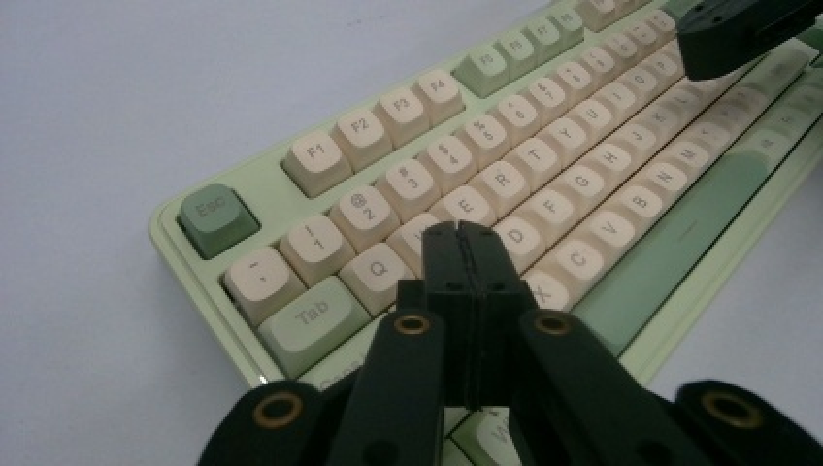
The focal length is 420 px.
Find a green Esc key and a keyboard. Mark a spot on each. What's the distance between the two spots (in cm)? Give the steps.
Green Esc key: pixel (218, 222), depth ≈ 12.5 cm
Keyboard: pixel (552, 140), depth ≈ 16.5 cm
Offset across the image ≈ 11.7 cm
Depth offset = 16.5 - 12.5 = 4.0 cm
Distance = √(offset across the image² + depth offset²) = √(11.7² + 4.0²) = 12.4 cm
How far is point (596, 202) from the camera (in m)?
0.154
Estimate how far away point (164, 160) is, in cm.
18.6
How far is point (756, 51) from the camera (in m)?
0.152
